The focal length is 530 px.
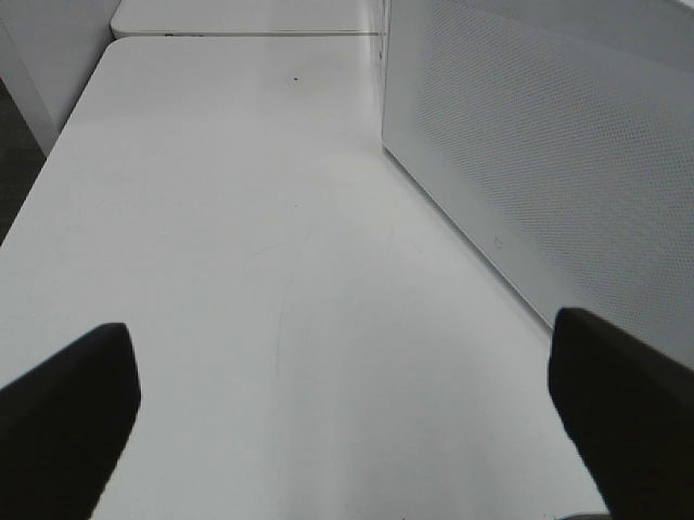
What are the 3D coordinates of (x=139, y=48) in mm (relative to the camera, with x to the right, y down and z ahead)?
(-260, -238, 683)

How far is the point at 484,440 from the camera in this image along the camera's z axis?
36.3 cm

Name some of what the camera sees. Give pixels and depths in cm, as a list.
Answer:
- bare white tabletop [240,217]: 49.5 cm

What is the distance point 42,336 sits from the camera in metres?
0.413

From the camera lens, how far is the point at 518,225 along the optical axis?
390mm

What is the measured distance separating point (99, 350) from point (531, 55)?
11.56 inches

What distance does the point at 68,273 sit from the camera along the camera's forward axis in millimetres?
453

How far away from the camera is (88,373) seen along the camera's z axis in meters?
0.100

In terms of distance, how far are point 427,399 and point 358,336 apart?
0.229 ft

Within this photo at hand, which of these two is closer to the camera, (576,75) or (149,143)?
(576,75)

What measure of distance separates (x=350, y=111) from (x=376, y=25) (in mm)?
184

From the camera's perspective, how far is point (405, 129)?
19.29 inches

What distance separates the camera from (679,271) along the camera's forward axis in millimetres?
279

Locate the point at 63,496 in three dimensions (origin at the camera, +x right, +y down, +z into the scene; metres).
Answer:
(-0.048, 0.045, 0.092)

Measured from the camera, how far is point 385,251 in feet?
1.538

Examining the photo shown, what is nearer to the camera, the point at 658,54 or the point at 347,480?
the point at 658,54

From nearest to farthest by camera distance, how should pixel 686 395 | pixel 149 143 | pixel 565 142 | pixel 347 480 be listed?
pixel 686 395 < pixel 565 142 < pixel 347 480 < pixel 149 143

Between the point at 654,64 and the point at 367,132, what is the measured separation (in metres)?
0.349
